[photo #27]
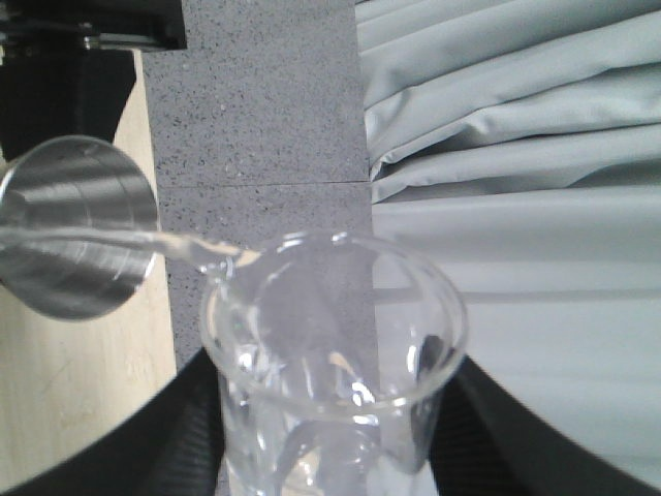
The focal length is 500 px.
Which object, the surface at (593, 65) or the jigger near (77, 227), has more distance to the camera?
Of the surface at (593, 65) and the jigger near (77, 227), the more distant from the viewpoint is the surface at (593, 65).
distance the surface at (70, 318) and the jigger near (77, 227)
Straight-line distance, the surface at (70, 318) to the jigger near (77, 227): 2.7 centimetres.
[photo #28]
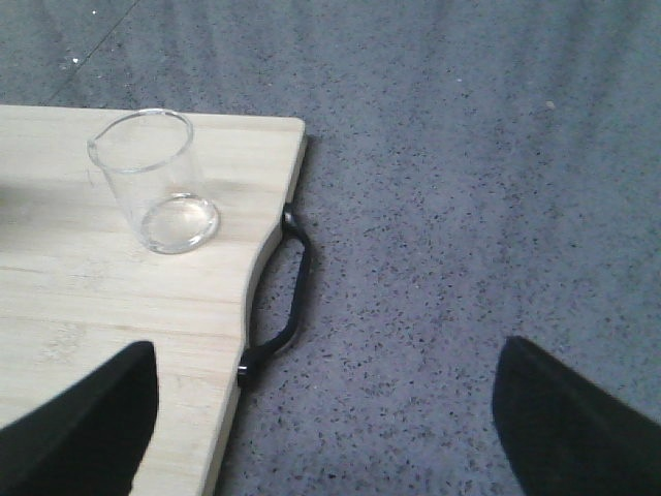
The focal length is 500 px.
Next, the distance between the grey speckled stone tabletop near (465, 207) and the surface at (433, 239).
The 3D distance between the grey speckled stone tabletop near (465, 207) and the surface at (433, 239) comes to 3.5 centimetres.
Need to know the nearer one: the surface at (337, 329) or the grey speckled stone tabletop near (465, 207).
The surface at (337, 329) and the grey speckled stone tabletop near (465, 207) differ in depth, and the closer of them is the surface at (337, 329).
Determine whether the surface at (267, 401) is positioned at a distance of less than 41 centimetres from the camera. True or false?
True.
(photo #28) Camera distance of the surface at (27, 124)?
The camera sees the surface at (27, 124) at a depth of 35.5 centimetres.
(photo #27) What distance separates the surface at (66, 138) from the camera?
Looking through the camera, the surface at (66, 138) is about 12.7 centimetres away.
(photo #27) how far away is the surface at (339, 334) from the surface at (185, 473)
The direct distance between the surface at (185, 473) and the surface at (339, 334) works out to 4.6 centimetres.
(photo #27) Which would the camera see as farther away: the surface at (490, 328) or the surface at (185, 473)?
Between the surface at (490, 328) and the surface at (185, 473), the one lying at greater depth is the surface at (490, 328).
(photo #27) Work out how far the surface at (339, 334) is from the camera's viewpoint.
Relative to the camera, the surface at (339, 334) sits at a depth of 11.5 centimetres.
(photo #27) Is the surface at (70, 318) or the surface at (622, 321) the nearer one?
The nearer to the camera, of the surface at (70, 318) and the surface at (622, 321), is the surface at (70, 318).
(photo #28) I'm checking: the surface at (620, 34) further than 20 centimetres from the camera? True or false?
True.
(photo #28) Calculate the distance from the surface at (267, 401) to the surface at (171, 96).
The direct distance between the surface at (267, 401) and the surface at (171, 96) works out to 27.5 centimetres.
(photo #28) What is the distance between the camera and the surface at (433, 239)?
The surface at (433, 239) sits 29.0 centimetres from the camera.
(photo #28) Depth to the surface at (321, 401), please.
Relative to the camera, the surface at (321, 401) sits at a depth of 22.7 centimetres.
